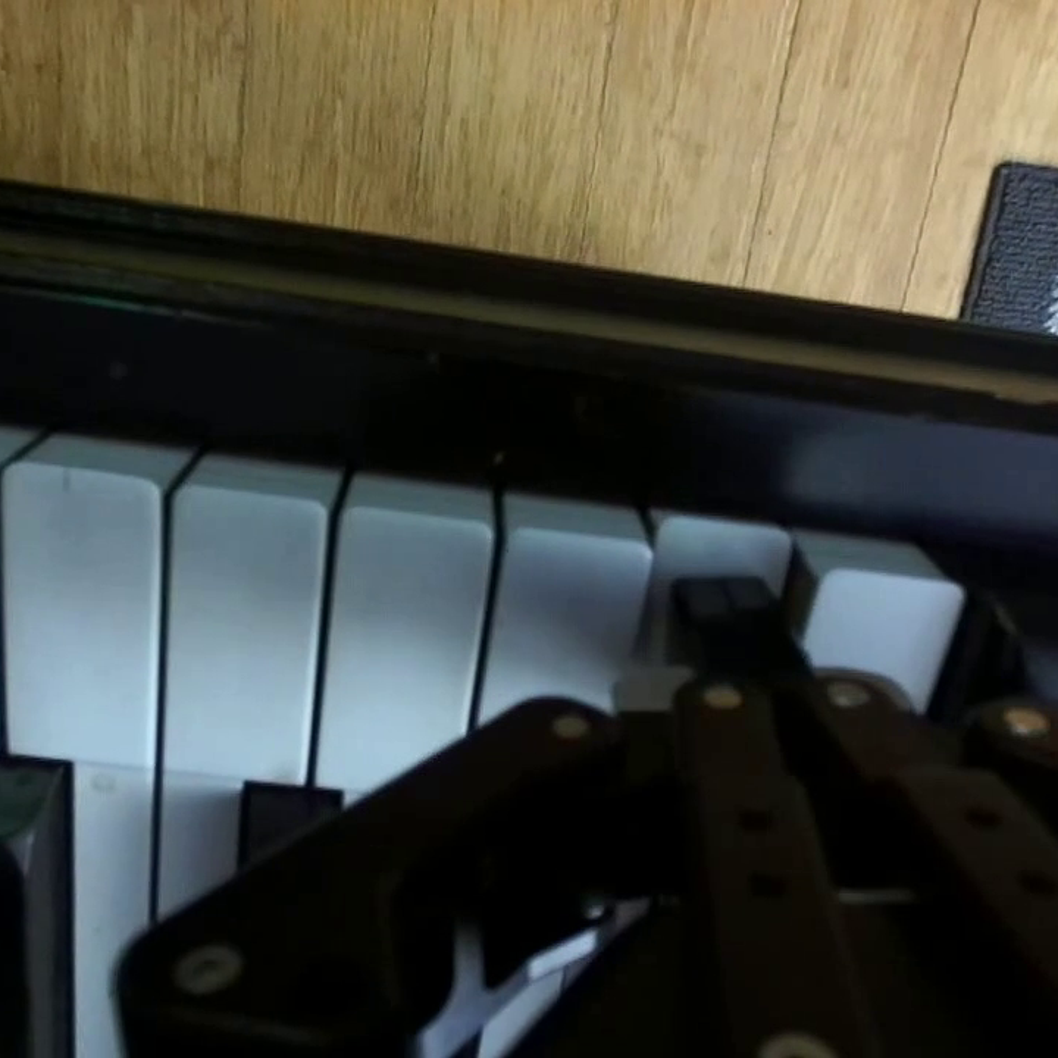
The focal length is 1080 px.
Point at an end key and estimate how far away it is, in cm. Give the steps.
Location: (883, 623)
Opposite edges: (794, 580), (951, 641)
Size in pixels = √((951 - 794)² + (641 - 580)²) = 168 px
True size ≈ 2.6 cm
Distance = focal length · true size / size in pixels = 1080 · 2.6 / 168 = 16.7 cm
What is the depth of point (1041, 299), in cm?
91.9
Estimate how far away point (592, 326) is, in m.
0.18
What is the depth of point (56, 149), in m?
0.88
